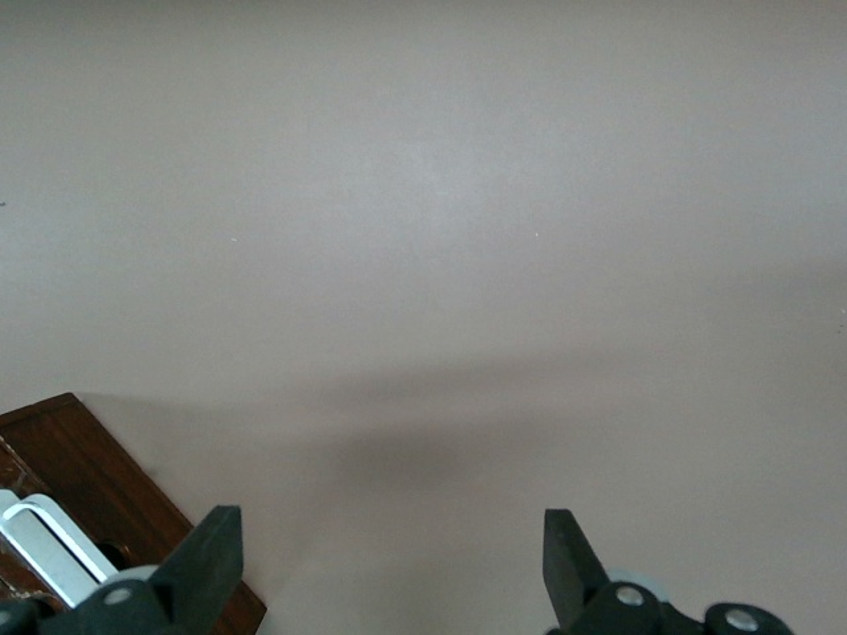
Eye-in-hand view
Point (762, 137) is 0 millimeters above the table.
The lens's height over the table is 575 millimeters.
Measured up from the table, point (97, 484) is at 85 millimeters.
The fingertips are 423 millimeters off the table.
